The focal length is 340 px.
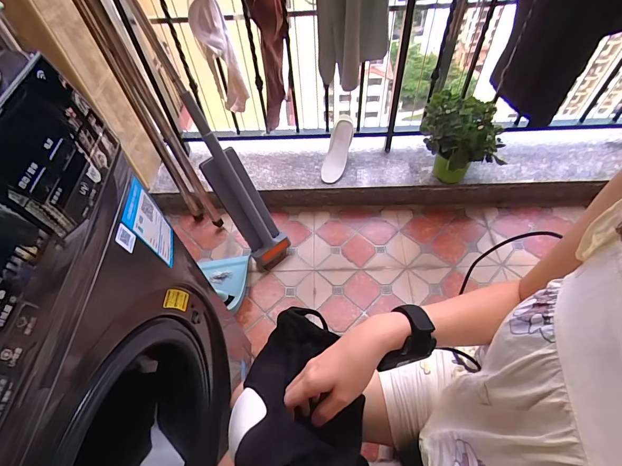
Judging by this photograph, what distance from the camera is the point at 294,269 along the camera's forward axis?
109.6 cm

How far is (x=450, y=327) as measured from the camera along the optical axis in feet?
1.26

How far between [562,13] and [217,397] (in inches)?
47.56

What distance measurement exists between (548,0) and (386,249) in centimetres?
80.2

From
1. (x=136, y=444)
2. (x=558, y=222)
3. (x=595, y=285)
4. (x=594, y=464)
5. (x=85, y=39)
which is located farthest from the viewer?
(x=558, y=222)

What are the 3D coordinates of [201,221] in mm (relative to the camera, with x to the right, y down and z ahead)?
(-402, -42, 1237)

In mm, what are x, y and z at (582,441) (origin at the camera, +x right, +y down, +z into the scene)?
(159, 122, 197)

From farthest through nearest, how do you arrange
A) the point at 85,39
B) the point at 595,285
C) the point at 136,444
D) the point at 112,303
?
1. the point at 85,39
2. the point at 112,303
3. the point at 136,444
4. the point at 595,285

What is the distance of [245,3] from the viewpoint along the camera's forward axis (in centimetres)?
92.4

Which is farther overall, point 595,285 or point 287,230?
point 287,230

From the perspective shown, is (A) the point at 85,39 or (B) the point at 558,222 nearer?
(A) the point at 85,39

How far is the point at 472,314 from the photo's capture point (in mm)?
383

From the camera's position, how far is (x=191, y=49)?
1098mm

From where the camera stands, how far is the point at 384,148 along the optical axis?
4.218ft

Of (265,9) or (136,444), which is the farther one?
(265,9)

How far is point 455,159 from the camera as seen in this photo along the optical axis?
104.2cm

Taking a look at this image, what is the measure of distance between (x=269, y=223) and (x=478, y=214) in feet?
2.46

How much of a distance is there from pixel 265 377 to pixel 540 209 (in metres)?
1.24

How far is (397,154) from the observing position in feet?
4.22

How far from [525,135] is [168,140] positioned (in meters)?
1.26

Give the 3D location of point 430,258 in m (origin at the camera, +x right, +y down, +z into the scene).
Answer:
(0.392, 0.082, 1.104)

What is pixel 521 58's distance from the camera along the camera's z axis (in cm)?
101.6

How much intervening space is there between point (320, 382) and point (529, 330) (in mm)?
203
